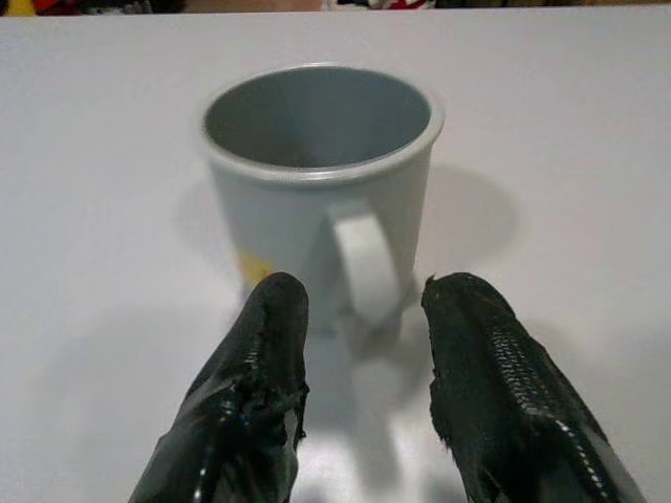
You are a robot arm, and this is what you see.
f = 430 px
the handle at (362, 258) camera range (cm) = 12.5
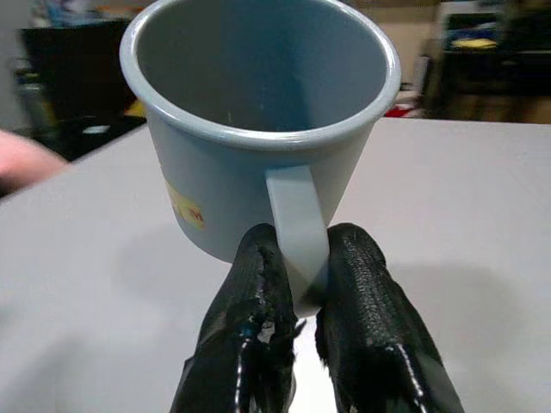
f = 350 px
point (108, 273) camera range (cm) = 27.8
